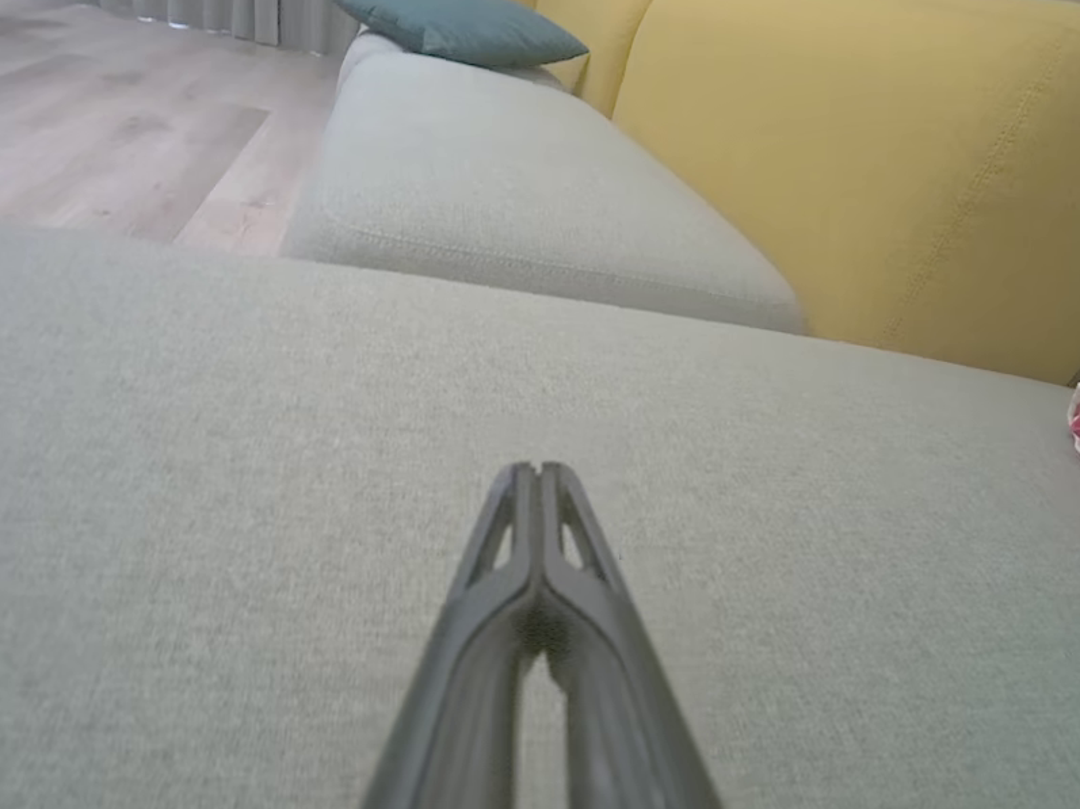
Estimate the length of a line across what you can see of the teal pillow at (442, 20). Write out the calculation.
Actual size ≈ 62.9 cm
Opposite edges: (336, 3), (584, 44)
Apparent size = sqrt((584 - 336)^2 + (44 - 3)^2) = 251 px
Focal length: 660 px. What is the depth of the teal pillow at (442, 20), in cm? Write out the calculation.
Depth = focal length * actual size / apparent size = 660 * 62.9 / 251 = 165.4 cm
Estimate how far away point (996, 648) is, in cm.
26.2
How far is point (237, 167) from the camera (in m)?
1.627
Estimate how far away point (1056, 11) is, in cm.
59.5
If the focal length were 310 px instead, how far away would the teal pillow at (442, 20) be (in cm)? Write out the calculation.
Depth = focal length * actual size / apparent size = 310 * 62.9 / 251 = 77.7 cm
